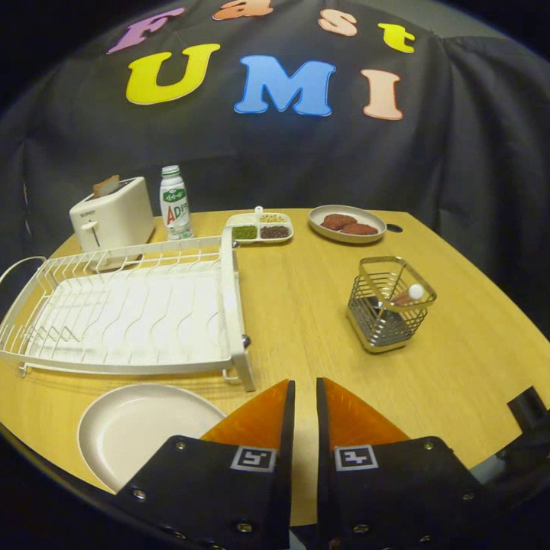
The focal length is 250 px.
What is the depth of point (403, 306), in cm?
22.6
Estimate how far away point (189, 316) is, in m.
0.316
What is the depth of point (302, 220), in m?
0.655
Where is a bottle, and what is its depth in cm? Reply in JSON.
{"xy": [176, 215], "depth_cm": 41.3}
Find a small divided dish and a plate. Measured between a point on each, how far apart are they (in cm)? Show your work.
Small divided dish: pixel (260, 222), depth ~ 58.9 cm
Plate: pixel (366, 218), depth ~ 63.6 cm
Offset across the image ~ 27.2 cm
Depth offset = 63.6 - 58.9 = 4.7 cm
Straight-line distance = sqrt(offset across the image**2 + depth offset**2) = sqrt(27.2**2 + 4.7**2) = 27.6 cm
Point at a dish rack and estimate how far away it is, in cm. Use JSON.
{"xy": [128, 310], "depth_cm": 30.5}
